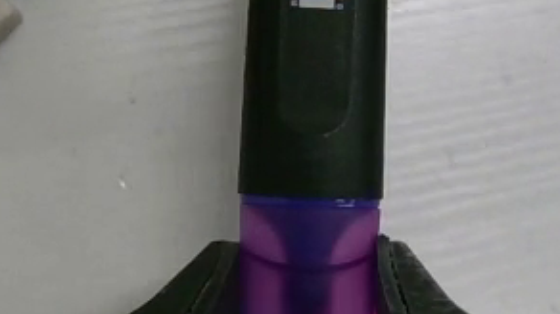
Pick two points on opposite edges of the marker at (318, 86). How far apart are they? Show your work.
True span ≈ 2.5 cm
Endpoints: (246, 84), (384, 88)
Span in the image = √((384 − 246)² + (88 − 84)²) = 138 px
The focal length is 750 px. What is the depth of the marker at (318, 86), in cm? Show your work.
Distance from the camera = focal length × true span / span in the image = 750 × 2.5 / 138 = 13.6 cm
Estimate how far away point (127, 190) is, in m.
0.179
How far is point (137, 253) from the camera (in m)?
0.179
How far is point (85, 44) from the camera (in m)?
0.176
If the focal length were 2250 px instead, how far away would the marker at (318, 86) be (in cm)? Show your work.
Distance from the camera = focal length × true span / span in the image = 2250 × 2.5 / 138 = 40.8 cm
